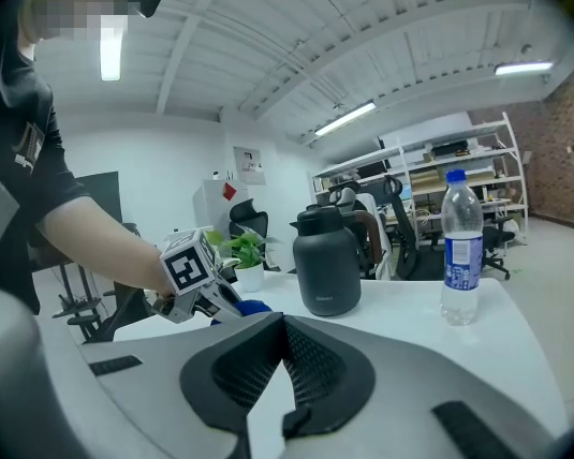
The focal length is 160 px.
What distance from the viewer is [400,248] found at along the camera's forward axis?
1119mm

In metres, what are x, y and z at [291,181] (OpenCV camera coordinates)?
(0.084, -0.936, 3.092)

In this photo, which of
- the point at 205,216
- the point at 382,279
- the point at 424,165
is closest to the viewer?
the point at 382,279

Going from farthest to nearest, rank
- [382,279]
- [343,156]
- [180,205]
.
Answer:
[343,156] > [180,205] > [382,279]

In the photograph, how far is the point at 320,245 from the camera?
0.287 metres

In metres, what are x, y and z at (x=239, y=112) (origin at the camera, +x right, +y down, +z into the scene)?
(-0.799, -2.006, 2.356)

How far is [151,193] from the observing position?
155.4cm

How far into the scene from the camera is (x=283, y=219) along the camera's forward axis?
282.3 cm

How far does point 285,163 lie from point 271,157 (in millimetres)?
375

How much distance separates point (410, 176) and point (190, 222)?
3418mm

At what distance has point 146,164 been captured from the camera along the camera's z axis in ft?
4.952

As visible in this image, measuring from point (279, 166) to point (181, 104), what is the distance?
6.269 feet

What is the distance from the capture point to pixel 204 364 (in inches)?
1.87

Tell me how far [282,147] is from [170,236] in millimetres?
2802

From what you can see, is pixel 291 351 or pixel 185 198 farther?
pixel 185 198

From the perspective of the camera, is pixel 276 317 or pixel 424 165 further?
pixel 424 165

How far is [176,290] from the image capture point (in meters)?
0.203

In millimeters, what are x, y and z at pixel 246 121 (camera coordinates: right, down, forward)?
(-691, -1843, 2430)

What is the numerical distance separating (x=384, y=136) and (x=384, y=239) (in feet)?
11.216

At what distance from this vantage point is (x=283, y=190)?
290.1 cm

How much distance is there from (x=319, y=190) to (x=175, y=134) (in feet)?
9.475

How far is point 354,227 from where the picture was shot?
57.38 inches
